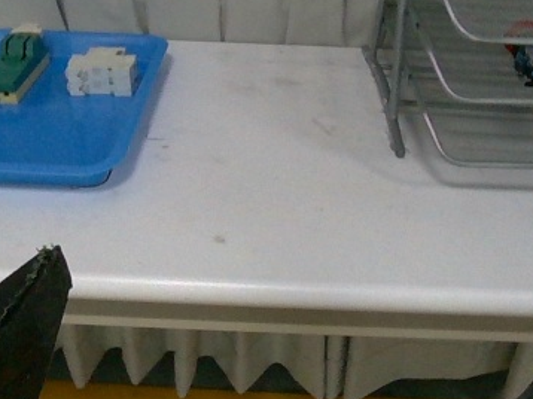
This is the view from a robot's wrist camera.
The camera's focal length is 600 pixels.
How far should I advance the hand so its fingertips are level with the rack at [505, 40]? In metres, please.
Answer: Approx. 0.365 m
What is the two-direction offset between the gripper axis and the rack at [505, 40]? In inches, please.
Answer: 7.8 in to the right and 4.1 in down
